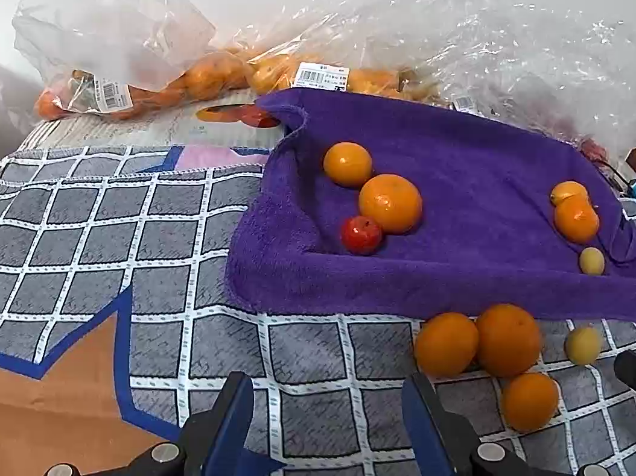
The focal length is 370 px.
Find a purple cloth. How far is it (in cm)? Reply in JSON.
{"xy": [486, 242], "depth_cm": 25.8}
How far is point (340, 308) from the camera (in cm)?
19.9
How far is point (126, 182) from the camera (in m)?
0.24
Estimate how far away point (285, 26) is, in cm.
31.7
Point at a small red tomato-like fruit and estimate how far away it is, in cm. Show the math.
Position in the image: (362, 234)
Edges: (342, 226), (379, 244)
Size in the image = √((379 - 342)² + (244 - 226)²) = 41 px
Actual size ≈ 2.5 cm
Depth = focal length × actual size / size in the image = 370 × 2.5 / 41 = 22.6 cm
